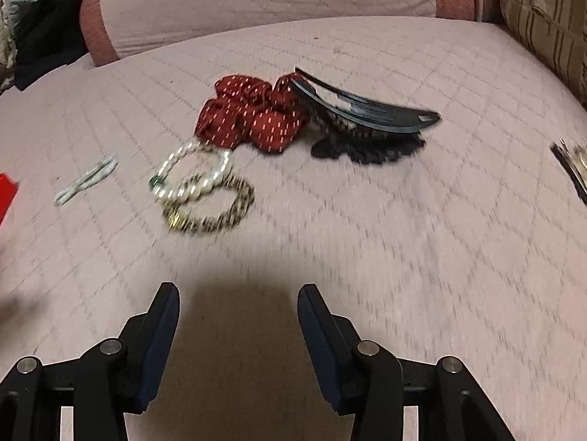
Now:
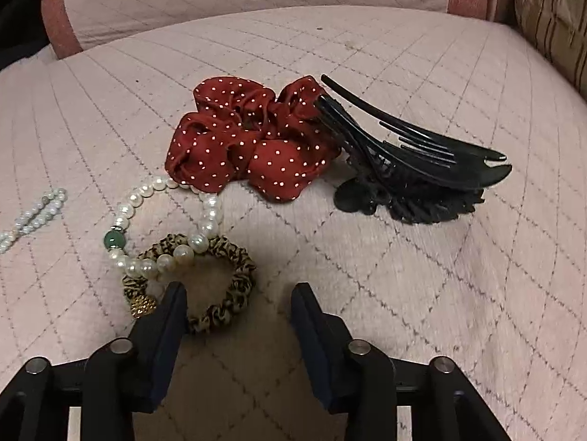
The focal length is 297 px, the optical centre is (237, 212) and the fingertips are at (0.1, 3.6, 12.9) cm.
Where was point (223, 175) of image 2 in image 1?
[233, 136]
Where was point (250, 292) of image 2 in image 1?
[249, 205]
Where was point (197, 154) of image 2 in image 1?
[216, 122]
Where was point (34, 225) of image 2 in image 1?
[92, 182]
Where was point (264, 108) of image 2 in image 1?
[262, 94]
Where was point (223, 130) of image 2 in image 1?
[233, 107]
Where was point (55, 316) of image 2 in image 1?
[107, 238]
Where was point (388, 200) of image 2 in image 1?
[348, 149]
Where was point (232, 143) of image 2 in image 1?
[238, 113]
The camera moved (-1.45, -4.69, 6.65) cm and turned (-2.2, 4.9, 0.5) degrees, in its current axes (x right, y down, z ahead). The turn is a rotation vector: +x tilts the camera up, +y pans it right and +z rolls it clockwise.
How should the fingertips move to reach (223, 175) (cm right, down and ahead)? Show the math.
Same point in image 1: (233, 136)
Lens distortion: small
Corrected for the turn = (233, 136) rotated by (2.2, -4.9, -0.5) degrees = (207, 123)
Shift in y = 123 − 175 = -52 px
Pixels from centre = 123 − 212 = -89 px
Depth = (focal length × move down − pixels from centre × move ahead) / shift = (297 × (-4.69) − (-89) × 6.65) / (-52) = (-1392.93 − (-591.85)) / (-52) = -801.08 / (-52) = 15.4 cm
Right of the camera = (x − centre x) × depth / focal length = (223 − 237) × 15.4 / 297 = -0.7 cm
Down from the camera = (y − centre y) × depth / focal length = (175 − 212) × 15.4 / 297 = -1.9 cm
Offset = (right, down, depth) − fingertips = (-0.7, -1.9, 15.4) − (0.1, 3.6, 12.9) = (-0.8, -5.5, 2.5) cm
Between the fingers? no
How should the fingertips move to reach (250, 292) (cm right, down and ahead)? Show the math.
Same point in image 1: (249, 205)
Lens distortion: small
Corrected for the turn = (249, 205) rotated by (2.2, -4.9, -0.5) degrees = (223, 194)
Shift in y = 194 − 292 = -98 px
Pixels from centre = 194 − 212 = -18 px
Depth = (focal length × move down − pixels from centre × move ahead) / shift = (297 × (-4.69) − (-18) × 6.65) / (-98) = (-1392.93 − (-119.7)) / (-98) = -1273.23 / (-98) = 13.0 cm
Right of the camera = (x − centre x) × depth / focal length = (250 − 237) × 13.0 / 297 = 0.6 cm
Down from the camera = (y − centre y) × depth / focal length = (292 − 212) × 13.0 / 297 = 3.5 cm
Offset = (right, down, depth) − fingertips = (0.6, 3.5, 13.0) − (0.1, 3.6, 12.9) = (0.5, -0.1, 0.1) cm
Between the fingers? yes
